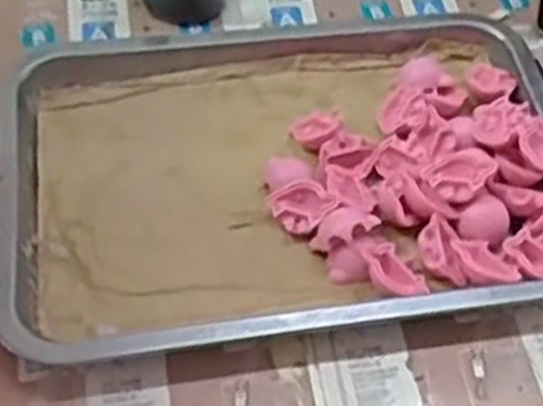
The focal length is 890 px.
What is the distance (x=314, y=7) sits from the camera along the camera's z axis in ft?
1.934

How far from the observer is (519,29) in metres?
0.579

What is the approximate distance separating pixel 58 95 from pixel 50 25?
0.066 meters

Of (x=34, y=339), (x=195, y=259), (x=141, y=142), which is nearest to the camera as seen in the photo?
(x=34, y=339)

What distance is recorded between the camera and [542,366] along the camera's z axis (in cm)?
42.9

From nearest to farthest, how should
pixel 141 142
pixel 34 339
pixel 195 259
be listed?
1. pixel 34 339
2. pixel 195 259
3. pixel 141 142

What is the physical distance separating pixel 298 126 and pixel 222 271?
4.17 inches

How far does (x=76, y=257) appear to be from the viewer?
0.463m

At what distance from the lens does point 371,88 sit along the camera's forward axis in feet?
1.780

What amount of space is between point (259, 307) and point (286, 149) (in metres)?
0.106

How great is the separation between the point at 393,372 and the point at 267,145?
0.513ft

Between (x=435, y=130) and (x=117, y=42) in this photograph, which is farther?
(x=117, y=42)

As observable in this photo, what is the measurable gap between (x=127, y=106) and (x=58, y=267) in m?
0.117

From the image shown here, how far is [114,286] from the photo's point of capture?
0.454 m

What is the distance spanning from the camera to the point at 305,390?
0.419m

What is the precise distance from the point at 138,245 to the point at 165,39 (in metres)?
0.157

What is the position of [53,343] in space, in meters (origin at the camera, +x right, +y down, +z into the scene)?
(-0.099, 0.064, 0.414)

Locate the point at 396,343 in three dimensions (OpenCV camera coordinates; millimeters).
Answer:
(61, 69, 437)

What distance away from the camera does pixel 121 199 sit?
19.23 inches

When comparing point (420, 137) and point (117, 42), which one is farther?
point (117, 42)

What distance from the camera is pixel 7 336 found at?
1.350ft

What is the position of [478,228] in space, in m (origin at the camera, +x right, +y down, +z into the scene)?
(0.109, 0.013, 0.464)

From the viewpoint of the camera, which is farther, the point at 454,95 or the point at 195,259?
the point at 454,95
